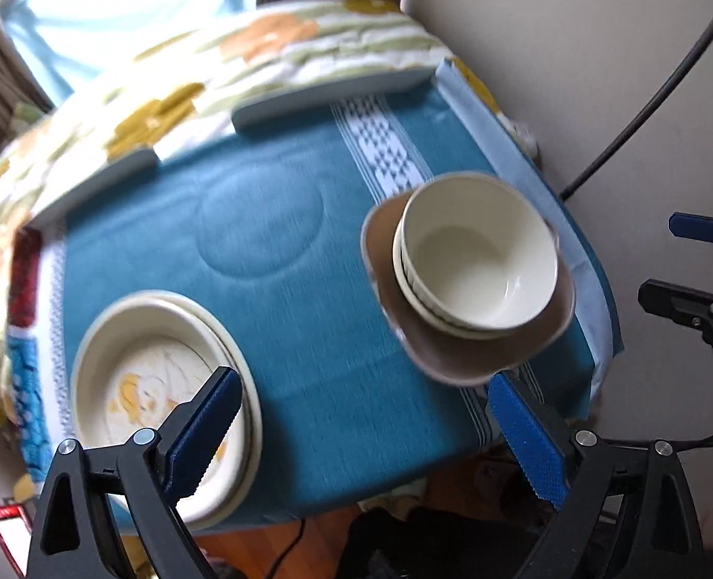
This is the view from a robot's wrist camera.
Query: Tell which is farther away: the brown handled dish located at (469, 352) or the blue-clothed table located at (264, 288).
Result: the blue-clothed table
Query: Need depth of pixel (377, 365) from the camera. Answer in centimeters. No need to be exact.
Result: 25 centimeters
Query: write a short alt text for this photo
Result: gripper above a table with stacked dishes
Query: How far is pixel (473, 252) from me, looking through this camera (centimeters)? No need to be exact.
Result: 24 centimeters
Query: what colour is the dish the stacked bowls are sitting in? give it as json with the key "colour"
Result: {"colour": "brown"}
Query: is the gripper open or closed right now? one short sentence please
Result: the gripper is open, with its two fingers spread apart.
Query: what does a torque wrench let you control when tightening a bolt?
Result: how much turning force is applied
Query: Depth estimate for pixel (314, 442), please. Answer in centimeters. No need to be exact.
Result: 23 centimeters
